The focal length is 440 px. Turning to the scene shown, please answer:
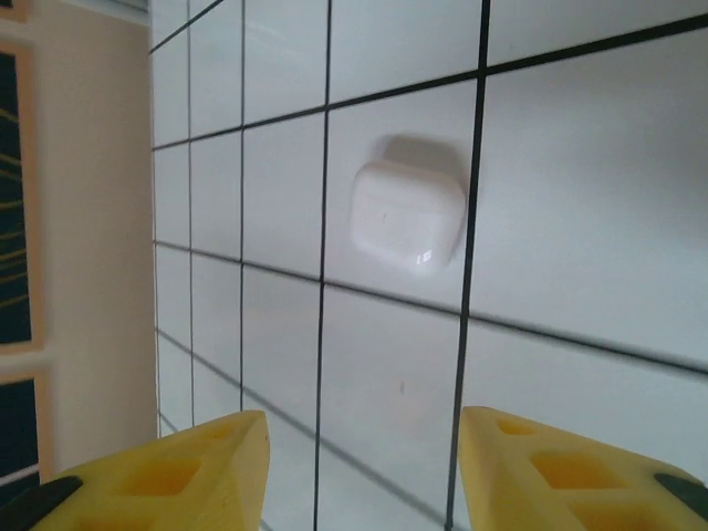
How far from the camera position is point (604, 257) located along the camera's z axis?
0.480 feet

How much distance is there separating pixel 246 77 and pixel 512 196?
0.229 m

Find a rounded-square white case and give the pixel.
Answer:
(407, 217)

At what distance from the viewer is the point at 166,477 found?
0.229ft

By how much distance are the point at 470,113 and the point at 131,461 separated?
169 millimetres

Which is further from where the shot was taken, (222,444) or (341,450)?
(341,450)

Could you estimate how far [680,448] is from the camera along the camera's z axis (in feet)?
0.438

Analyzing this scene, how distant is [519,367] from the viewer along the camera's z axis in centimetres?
17.2

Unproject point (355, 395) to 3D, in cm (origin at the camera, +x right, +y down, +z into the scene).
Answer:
(0.1, 7.1, 24.6)

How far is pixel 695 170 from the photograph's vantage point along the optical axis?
0.127m

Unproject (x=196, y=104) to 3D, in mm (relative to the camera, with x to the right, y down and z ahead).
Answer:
(-137, -145, 379)

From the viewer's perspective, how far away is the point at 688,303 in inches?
5.11

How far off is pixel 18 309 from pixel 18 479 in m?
0.197

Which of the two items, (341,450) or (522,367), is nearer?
(522,367)

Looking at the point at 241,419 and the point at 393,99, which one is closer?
the point at 241,419

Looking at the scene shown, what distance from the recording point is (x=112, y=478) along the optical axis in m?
0.064

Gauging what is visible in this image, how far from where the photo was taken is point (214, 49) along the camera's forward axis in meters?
0.350

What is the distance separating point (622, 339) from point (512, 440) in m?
0.094
